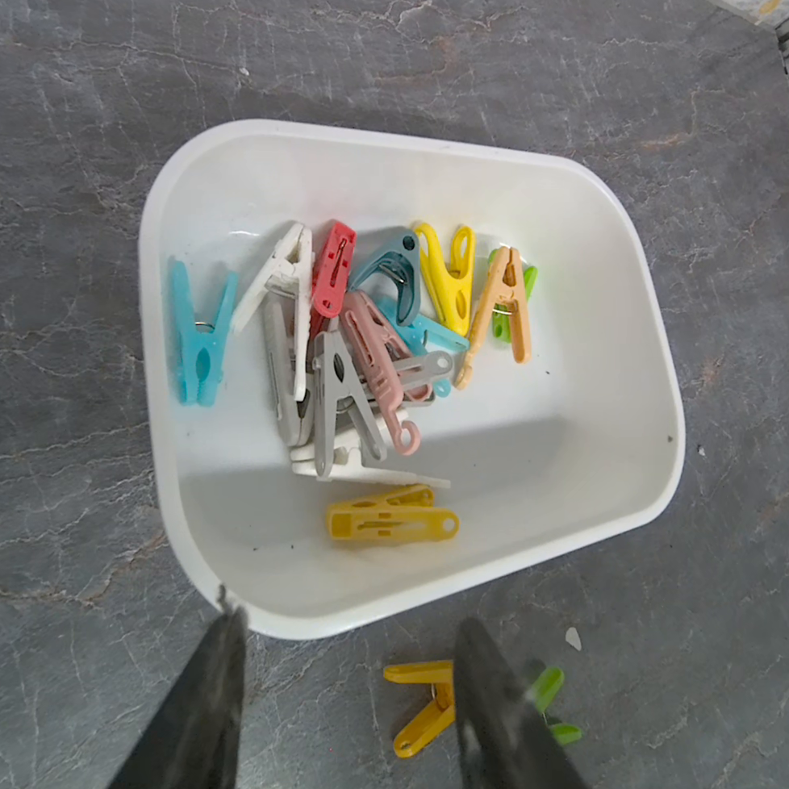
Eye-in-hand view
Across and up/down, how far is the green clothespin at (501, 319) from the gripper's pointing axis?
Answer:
8.7 cm right; 4.1 cm down
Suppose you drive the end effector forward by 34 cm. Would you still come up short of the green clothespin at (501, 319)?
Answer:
No
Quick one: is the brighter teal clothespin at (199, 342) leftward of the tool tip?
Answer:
Yes
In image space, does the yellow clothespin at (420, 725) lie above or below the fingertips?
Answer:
Below
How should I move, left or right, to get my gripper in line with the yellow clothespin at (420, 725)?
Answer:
Right
